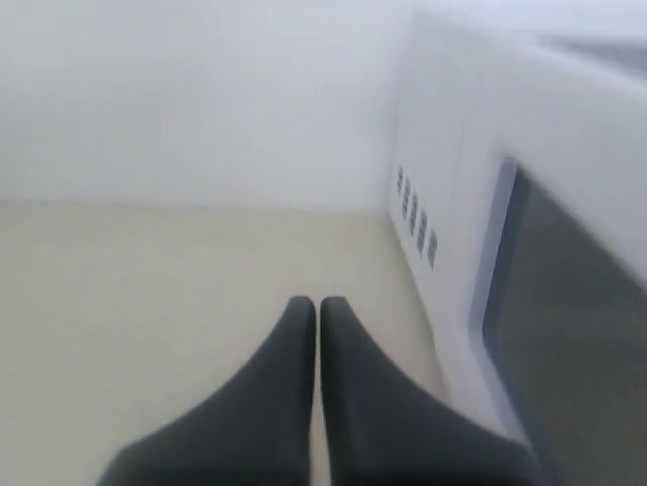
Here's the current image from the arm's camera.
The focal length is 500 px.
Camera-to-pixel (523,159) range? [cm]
29.5
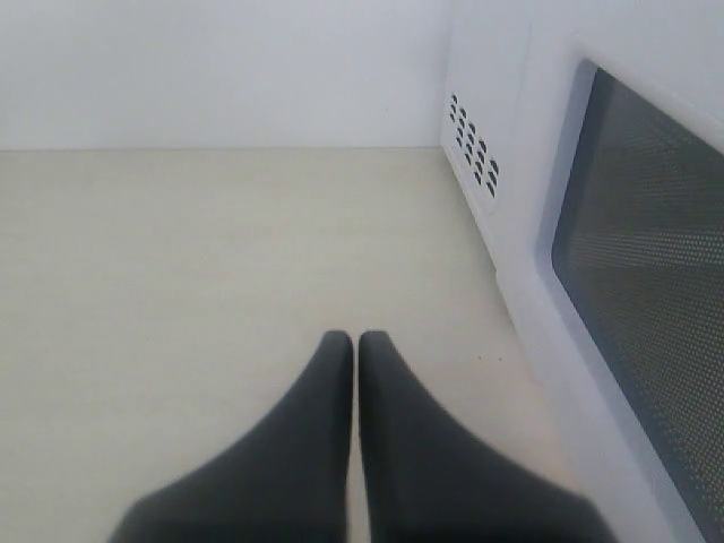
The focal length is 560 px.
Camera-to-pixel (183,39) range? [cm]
61.4
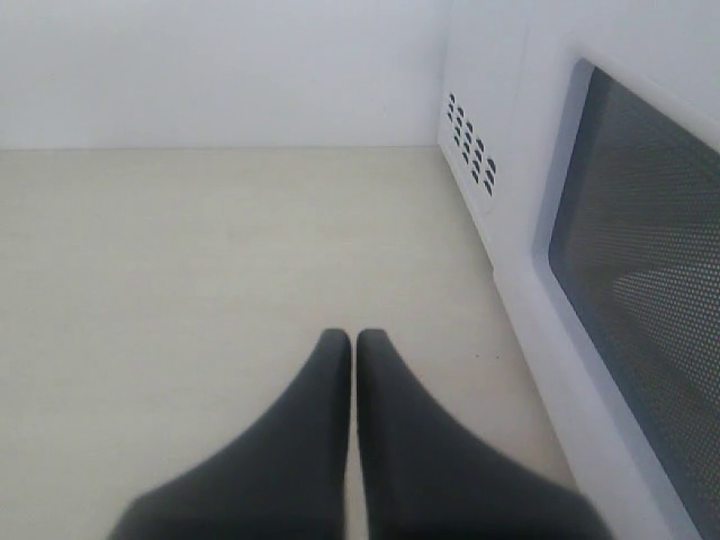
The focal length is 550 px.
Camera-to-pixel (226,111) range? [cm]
66.6
